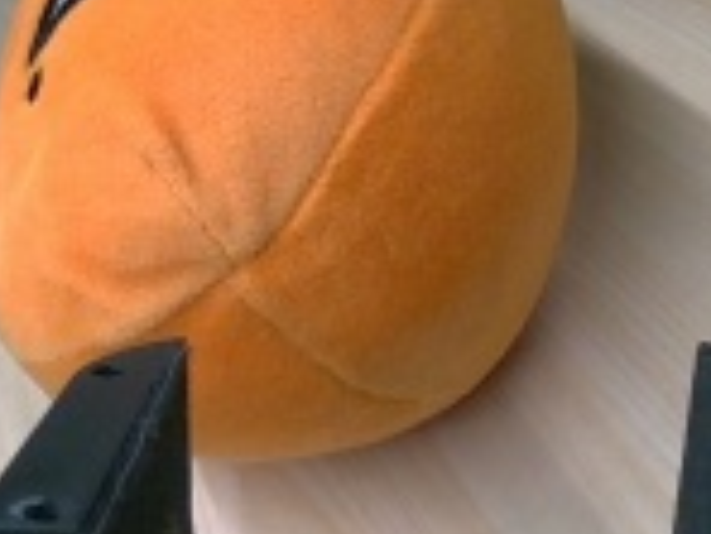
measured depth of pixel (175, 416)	9.6 cm.
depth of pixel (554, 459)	19.6 cm.
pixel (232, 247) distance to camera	15.1 cm.
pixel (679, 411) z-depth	19.0 cm.
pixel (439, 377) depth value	17.8 cm.
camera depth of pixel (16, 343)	17.3 cm.
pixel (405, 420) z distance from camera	18.4 cm.
